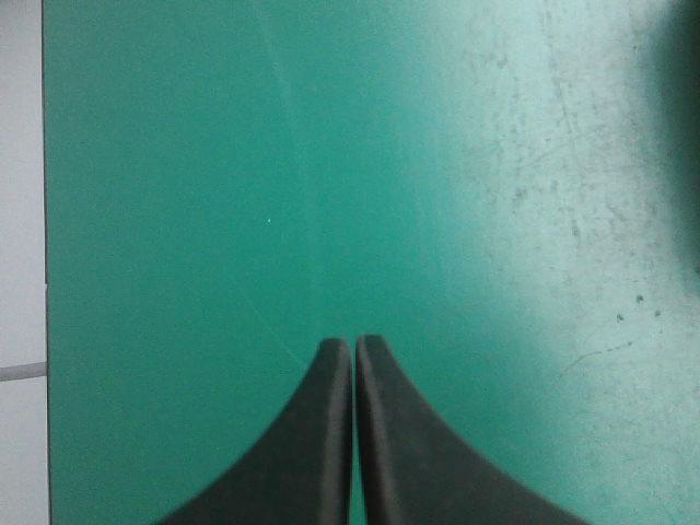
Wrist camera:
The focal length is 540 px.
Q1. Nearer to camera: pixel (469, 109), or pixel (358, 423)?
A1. pixel (358, 423)

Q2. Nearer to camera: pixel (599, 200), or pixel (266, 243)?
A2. pixel (599, 200)

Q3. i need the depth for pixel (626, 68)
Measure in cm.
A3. 29.6 centimetres

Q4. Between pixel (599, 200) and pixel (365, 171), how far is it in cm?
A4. 13.0 centimetres

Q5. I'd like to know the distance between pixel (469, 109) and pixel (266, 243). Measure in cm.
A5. 14.6 centimetres

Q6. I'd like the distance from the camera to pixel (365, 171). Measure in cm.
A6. 32.7 centimetres

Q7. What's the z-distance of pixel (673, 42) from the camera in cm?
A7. 29.4 centimetres

